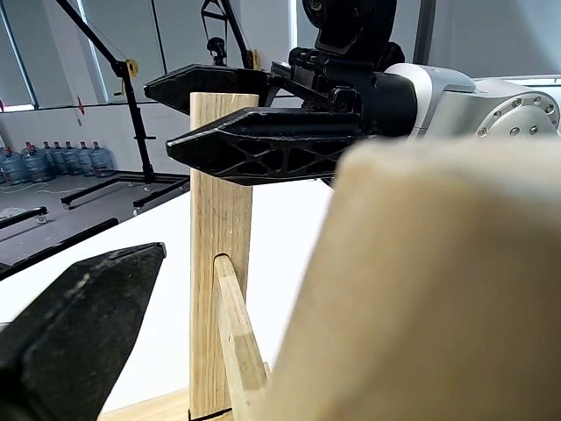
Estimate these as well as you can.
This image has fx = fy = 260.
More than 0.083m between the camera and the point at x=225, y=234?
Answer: yes
